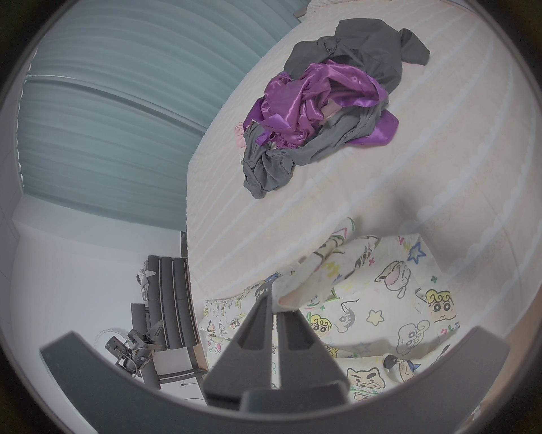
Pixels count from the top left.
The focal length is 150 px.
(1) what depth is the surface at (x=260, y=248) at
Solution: I'd estimate 12.4 inches.
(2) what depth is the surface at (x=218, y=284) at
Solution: I'd estimate 16.1 inches.
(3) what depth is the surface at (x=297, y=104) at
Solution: I'd estimate 7.2 inches.
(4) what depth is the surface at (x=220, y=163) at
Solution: I'd estimate 22.7 inches.
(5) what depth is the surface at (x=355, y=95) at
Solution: I'd estimate 5.6 inches.
